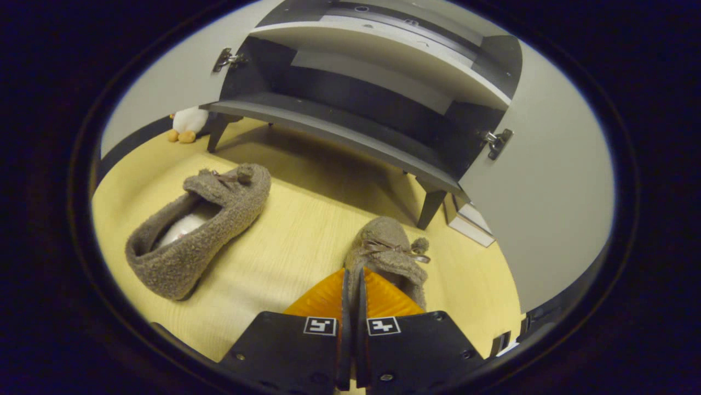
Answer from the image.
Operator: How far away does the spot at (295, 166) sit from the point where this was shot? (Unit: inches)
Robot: About 12.8 inches
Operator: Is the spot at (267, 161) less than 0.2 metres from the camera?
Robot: No
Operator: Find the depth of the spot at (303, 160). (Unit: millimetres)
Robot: About 351 millimetres
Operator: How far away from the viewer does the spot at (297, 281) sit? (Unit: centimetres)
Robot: About 16.5 centimetres
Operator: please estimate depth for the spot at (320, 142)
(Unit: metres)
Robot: About 0.448 metres
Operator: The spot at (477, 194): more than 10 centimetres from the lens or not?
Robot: Yes
